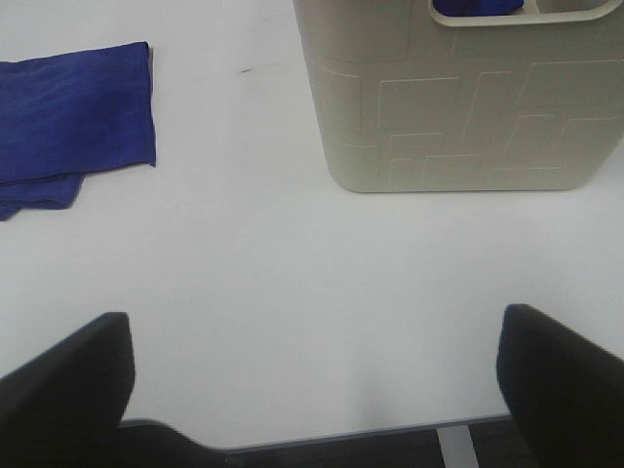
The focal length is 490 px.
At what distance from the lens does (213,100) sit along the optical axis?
1.542 ft

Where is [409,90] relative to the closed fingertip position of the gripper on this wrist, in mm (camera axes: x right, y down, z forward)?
(56, -106, 166)

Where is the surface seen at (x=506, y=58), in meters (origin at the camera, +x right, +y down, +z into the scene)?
(0.104, -0.085, 0.263)

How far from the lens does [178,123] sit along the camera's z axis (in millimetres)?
457

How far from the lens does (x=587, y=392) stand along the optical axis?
0.087 m

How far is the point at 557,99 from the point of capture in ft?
0.947

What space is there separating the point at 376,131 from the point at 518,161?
4.18 inches

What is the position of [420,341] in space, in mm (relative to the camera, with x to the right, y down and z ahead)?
(72, 83, 325)

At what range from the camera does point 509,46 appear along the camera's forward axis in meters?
0.256

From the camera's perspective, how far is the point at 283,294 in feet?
1.157

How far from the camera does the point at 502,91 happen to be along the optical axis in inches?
11.20

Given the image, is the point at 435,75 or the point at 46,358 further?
the point at 435,75

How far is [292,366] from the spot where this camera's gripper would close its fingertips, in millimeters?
215

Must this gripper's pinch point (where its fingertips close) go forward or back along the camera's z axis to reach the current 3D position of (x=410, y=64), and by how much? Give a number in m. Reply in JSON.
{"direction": "forward", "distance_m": 0.149}

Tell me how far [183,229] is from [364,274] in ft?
0.489

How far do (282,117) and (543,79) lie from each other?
0.771ft

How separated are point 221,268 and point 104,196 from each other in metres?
0.132

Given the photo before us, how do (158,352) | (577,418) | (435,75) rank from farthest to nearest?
(158,352) > (435,75) > (577,418)

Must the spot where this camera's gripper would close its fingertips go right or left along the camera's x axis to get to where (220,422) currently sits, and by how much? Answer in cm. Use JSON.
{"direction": "left", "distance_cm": 5.8}

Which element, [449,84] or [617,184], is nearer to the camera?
[449,84]

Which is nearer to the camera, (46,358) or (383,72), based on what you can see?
(46,358)

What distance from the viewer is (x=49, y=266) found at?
385 mm

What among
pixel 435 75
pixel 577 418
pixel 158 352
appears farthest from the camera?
pixel 158 352

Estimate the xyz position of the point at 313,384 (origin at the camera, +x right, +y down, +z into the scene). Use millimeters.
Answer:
(1, 108, 316)

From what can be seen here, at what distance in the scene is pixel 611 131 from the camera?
0.310 m

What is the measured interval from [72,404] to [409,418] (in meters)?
0.249
